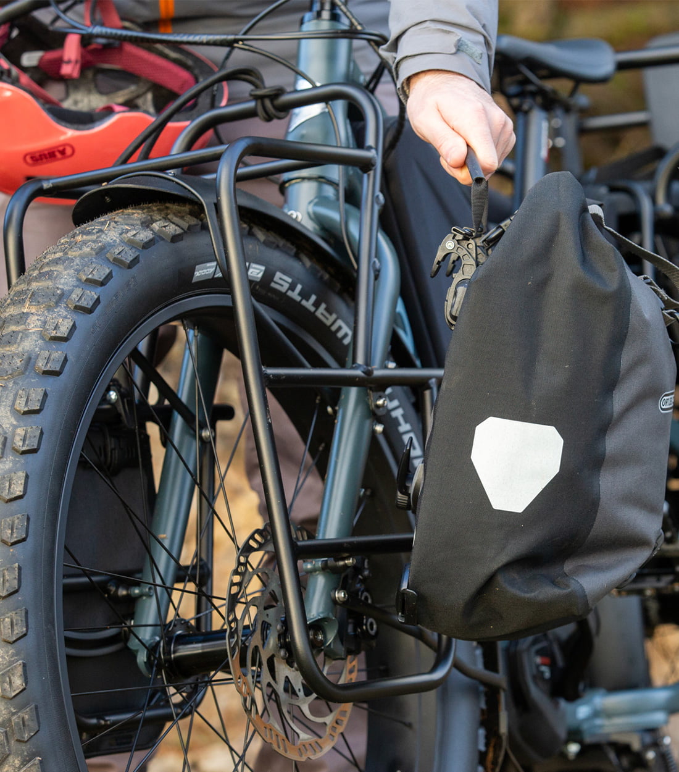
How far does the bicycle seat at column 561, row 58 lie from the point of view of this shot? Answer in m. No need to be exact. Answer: 1.77 m.
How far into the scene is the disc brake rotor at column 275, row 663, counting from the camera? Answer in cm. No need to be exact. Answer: 104 cm.
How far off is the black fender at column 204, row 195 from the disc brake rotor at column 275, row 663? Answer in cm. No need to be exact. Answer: 39 cm.
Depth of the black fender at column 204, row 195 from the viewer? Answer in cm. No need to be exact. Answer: 105 cm.
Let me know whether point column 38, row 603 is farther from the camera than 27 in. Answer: Yes.
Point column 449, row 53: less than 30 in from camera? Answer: No.
